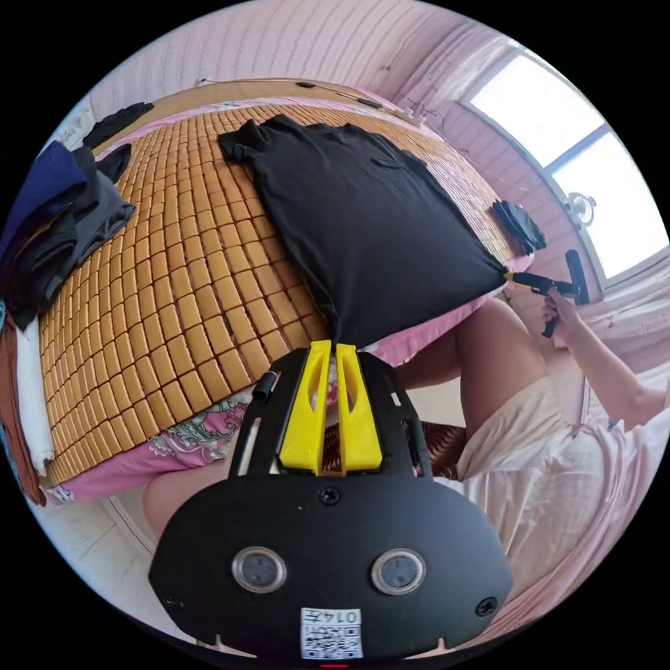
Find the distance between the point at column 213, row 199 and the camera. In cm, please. 22.8 centimetres.
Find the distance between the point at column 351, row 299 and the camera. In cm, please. 25.6 centimetres.
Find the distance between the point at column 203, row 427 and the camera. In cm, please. 18.0 centimetres.
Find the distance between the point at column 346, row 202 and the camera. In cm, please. 29.3 centimetres.
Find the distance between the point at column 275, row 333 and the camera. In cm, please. 22.1 centimetres.
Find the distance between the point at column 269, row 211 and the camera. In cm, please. 25.3 centimetres.
